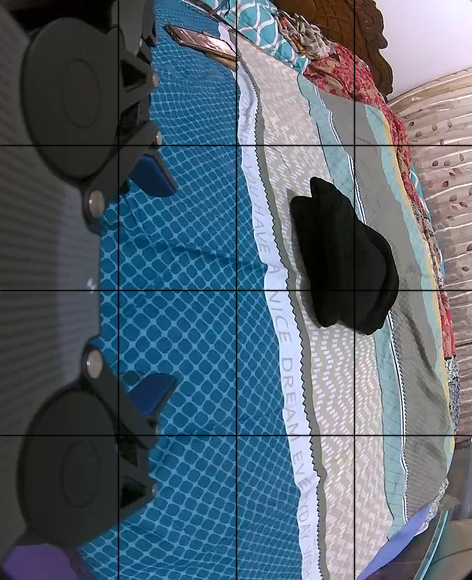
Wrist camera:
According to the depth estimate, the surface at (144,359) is 6.2 inches from the camera.
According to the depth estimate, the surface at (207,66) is 12.6 inches from the camera.
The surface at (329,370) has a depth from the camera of 12.4 inches.
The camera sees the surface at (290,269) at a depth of 12.5 inches.
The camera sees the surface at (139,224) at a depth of 7.4 inches.
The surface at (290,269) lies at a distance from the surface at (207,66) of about 13.4 inches.
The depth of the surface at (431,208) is 41.3 inches.
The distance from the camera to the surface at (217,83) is 12.8 inches.
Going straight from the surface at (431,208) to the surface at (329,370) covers 47.4 inches.
